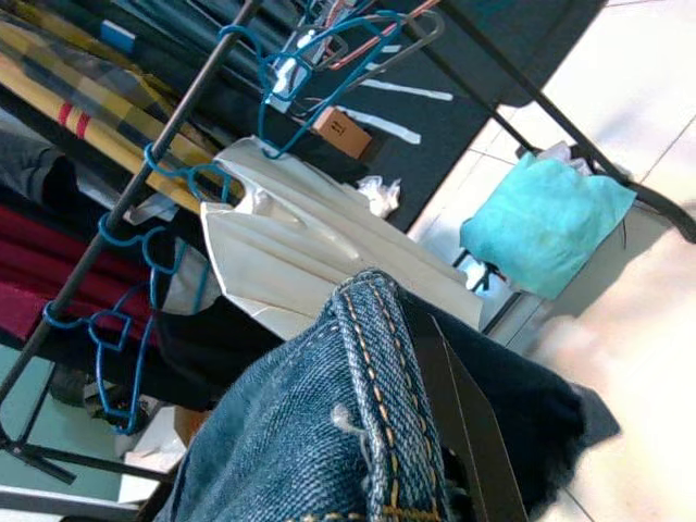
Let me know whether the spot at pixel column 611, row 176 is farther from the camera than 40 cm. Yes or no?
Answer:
yes
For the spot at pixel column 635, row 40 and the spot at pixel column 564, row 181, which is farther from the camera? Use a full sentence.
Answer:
Of the spot at pixel column 635, row 40 and the spot at pixel column 564, row 181, the more distant from the viewpoint is the spot at pixel column 635, row 40.
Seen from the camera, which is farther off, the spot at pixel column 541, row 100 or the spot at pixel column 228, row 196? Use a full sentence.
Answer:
Of the two, the spot at pixel column 541, row 100 and the spot at pixel column 228, row 196, the farther is the spot at pixel column 541, row 100.
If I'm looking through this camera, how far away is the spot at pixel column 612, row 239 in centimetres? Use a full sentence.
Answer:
The spot at pixel column 612, row 239 appears at a camera distance of 100.3 cm.
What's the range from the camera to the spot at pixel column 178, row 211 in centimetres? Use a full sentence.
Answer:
In camera coordinates, the spot at pixel column 178, row 211 has a depth of 70.3 cm.
